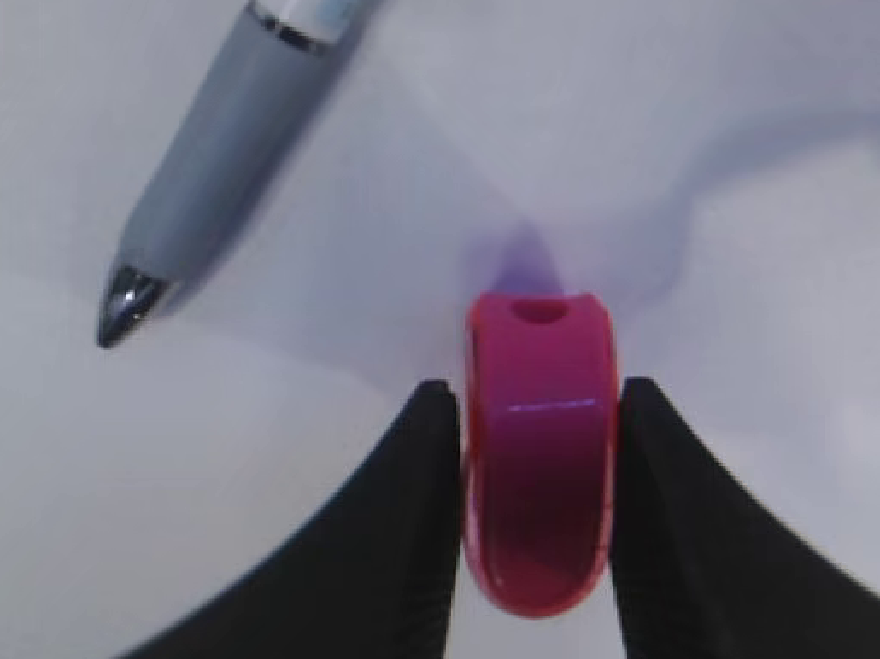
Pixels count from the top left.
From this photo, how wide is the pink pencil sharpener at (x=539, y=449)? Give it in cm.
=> The estimated width of the pink pencil sharpener at (x=539, y=449) is 1.9 centimetres.
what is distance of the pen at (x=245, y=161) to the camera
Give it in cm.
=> In camera coordinates, the pen at (x=245, y=161) has a depth of 11.3 centimetres.
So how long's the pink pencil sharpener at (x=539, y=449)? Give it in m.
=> The longest measurement of the pink pencil sharpener at (x=539, y=449) is around 0.042 metres.
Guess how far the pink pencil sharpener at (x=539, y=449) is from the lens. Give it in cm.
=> Along the camera's viewing axis, the pink pencil sharpener at (x=539, y=449) is 10.4 centimetres out.
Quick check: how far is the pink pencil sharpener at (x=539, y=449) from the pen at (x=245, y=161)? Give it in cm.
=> A straight line from the pink pencil sharpener at (x=539, y=449) to the pen at (x=245, y=161) would be 5.5 centimetres long.
